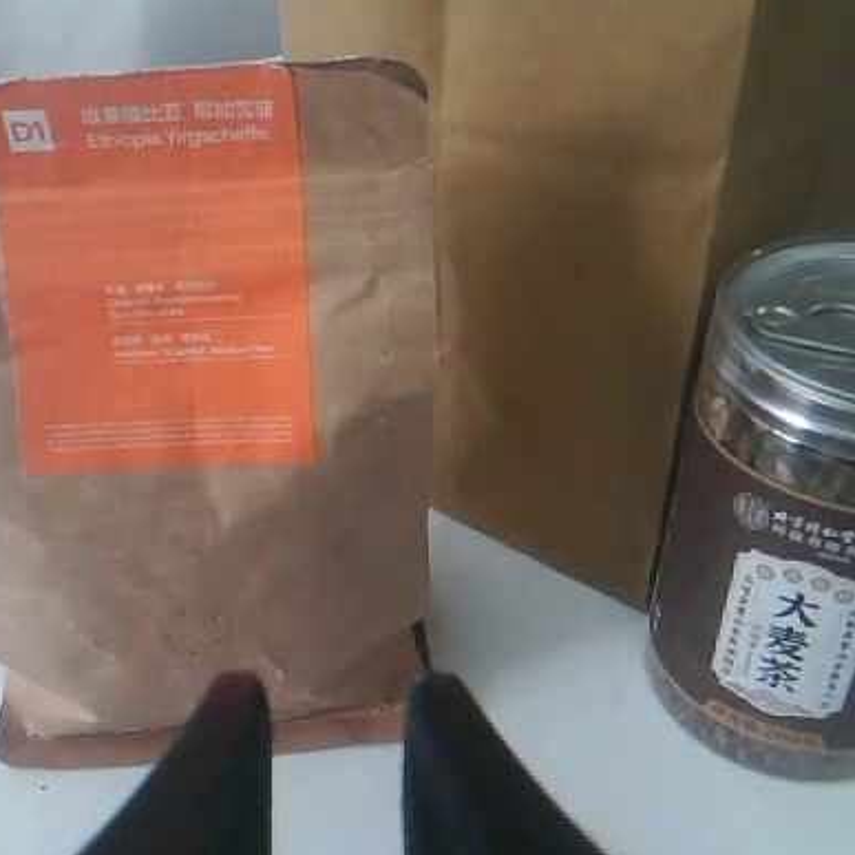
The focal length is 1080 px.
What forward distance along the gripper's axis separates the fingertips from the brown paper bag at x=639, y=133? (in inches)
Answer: 6.4 in
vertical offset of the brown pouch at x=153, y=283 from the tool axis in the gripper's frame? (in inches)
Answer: up 1.0 in
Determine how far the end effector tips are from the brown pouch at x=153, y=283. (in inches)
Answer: 5.6 in
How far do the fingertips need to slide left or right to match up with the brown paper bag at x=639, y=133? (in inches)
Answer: right 2.8 in
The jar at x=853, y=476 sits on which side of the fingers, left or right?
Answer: right
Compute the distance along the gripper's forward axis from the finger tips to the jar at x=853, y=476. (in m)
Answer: 0.109 m
